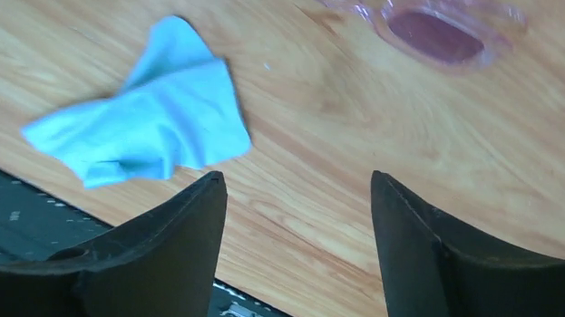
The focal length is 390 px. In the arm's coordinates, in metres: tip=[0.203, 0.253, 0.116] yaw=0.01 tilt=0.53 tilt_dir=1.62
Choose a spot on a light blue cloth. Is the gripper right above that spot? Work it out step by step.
Light blue cloth: at (167, 126)
Spot straight below the gripper: (294, 109)
Offset right in the image: about -0.080 m
Offset up in the image: about -0.009 m
Image right, in the arm's axes = (cos(yaw), sin(yaw)) = (cos(0.01), sin(0.01)) = (1.000, 0.010)
Image up, in the arm's axes = (-sin(yaw), cos(yaw)) = (-0.010, 1.000)
Move = offset right * image right + offset up * image up = -0.080 * (1.000, 0.010) + (-0.009) * (-0.010, 1.000) = (-0.080, -0.010) m
Target = tip + move = (0.203, 0.253) + (-0.080, -0.010) = (0.123, 0.243) m
Distance to move = sqrt((-0.080)^2 + (-0.010)^2) = 0.081 m
Lined up (within 0.02 m)? 0.081 >= 0.02, so no
